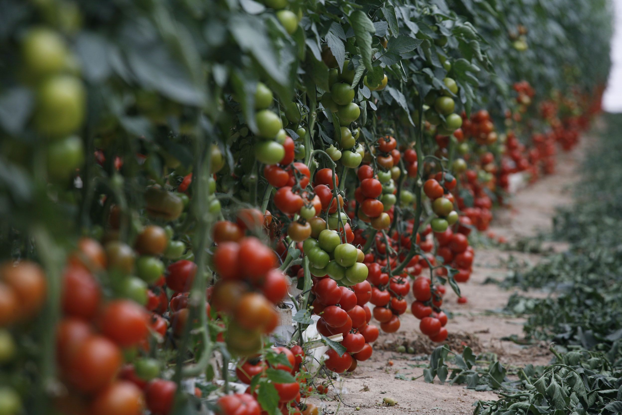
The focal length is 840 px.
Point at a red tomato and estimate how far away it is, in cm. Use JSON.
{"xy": [80, 293], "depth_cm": 90.3}
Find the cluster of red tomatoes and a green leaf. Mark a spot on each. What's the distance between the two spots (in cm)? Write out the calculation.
Cluster of red tomatoes: at (246, 281), depth: about 104.3 cm
Green leaf: at (258, 45), depth: about 102.5 cm
Difference in the image plane: about 29.2 cm
Depth difference = 104.3 - 102.5 = 1.8 cm
Straight-line distance = sqrt(difference in the image plane^2 + depth difference^2) = sqrt(29.2^2 + 1.8^2) = 29.3 cm
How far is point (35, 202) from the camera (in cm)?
88.6
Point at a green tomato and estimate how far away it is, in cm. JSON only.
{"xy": [60, 106], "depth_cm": 85.6}
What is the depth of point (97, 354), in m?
0.880
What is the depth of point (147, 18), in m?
0.962
